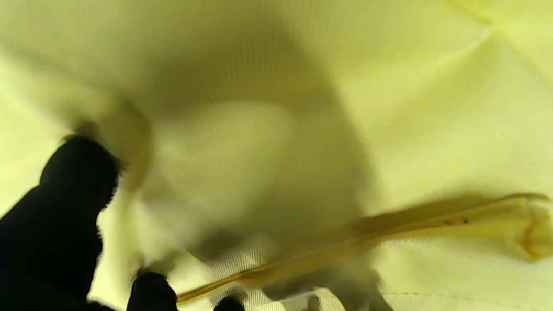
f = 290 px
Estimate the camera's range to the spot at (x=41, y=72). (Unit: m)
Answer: 0.083 m
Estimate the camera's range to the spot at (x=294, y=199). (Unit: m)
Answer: 0.104 m
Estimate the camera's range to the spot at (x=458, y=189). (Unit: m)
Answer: 0.101 m
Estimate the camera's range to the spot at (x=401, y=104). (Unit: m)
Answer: 0.091 m
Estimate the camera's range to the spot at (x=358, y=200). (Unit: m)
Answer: 0.104 m
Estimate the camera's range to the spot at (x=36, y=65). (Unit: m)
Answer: 0.082 m
